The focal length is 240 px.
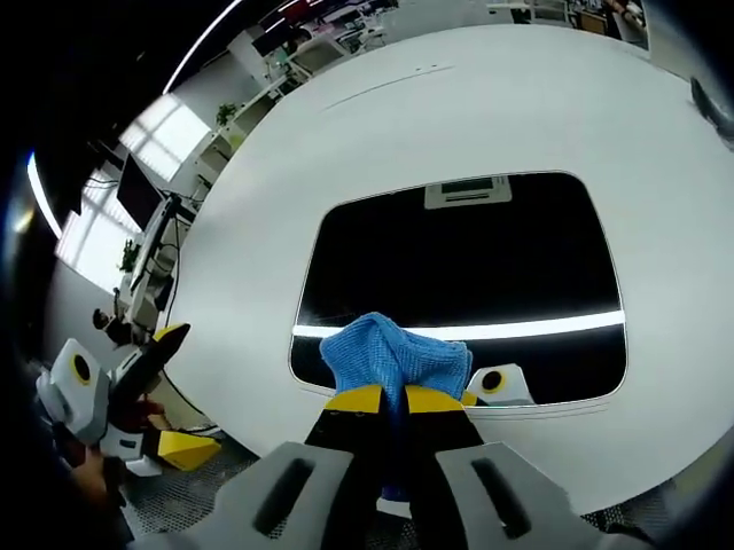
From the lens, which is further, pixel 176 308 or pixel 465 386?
pixel 176 308

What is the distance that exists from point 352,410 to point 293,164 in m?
0.374

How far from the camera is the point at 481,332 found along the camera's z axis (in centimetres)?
12.5

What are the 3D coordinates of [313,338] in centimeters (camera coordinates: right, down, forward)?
(-5.0, 4.6, 17.6)

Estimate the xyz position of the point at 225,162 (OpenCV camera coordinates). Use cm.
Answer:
(-281.5, -214.1, 337.8)

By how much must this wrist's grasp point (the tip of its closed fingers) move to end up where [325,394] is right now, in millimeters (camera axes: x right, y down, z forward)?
(-50, 29, 30)

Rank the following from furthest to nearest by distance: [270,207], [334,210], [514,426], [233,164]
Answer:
1. [233,164]
2. [270,207]
3. [334,210]
4. [514,426]

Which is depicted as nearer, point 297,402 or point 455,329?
point 455,329

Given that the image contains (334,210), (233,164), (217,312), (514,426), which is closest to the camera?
(514,426)

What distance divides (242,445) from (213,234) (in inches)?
15.57

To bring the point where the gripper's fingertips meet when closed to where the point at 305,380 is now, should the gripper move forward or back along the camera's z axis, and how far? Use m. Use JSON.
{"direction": "forward", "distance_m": 0.037}

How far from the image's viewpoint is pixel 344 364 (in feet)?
0.381

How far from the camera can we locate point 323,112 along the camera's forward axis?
16.26 inches

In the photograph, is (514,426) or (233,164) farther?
(233,164)

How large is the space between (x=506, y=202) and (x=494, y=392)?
0.417 feet

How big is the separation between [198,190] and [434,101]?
470.7 centimetres

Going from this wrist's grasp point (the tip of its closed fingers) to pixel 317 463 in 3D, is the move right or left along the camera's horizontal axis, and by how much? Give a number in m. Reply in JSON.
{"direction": "left", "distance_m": 0.029}

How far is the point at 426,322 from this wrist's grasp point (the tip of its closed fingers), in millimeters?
37

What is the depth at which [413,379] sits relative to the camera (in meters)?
0.103

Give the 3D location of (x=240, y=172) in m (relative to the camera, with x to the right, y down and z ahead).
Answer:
(-0.355, -0.273, 0.499)

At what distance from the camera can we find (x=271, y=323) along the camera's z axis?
0.694 ft

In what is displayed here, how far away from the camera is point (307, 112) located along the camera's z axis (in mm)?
470

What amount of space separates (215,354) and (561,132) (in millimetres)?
466

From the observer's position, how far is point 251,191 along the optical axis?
381 mm

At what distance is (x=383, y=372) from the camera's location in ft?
0.339

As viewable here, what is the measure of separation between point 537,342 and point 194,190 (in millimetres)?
4917

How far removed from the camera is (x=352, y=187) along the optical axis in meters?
0.241
